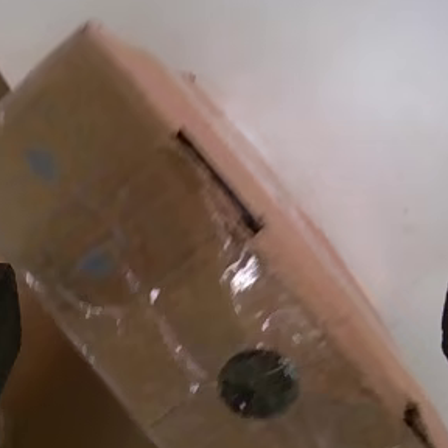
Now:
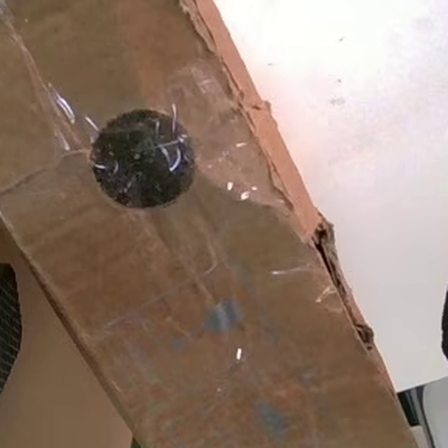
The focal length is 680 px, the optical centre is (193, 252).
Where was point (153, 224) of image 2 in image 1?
[272, 431]
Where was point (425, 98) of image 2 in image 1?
out of view
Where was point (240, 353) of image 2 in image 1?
out of view
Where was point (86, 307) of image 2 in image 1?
out of view
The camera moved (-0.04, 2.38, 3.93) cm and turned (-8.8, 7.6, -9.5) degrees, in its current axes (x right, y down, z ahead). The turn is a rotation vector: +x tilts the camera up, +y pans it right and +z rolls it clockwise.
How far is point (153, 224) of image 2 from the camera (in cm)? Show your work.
In image 1: (272, 431)
Lens distortion: small
With the camera's turn undone = (272, 431) rotated by (8.8, -7.6, 9.5) degrees = (160, 325)
Shift in y = 325 - 224 = 101 px
Pixels from centre = 325 - 252 = 73 px
Depth = (focal length * move down - pixels from centre * move ahead) / shift = (680 * 2.38 - 73 * 3.93) / 101 = (1618.4 - 286.89) / 101 = 1331.51 / 101 = 13.2 cm
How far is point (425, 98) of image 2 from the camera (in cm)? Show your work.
In image 1: out of view, so can't triangulate
Depth: about 34.4 cm
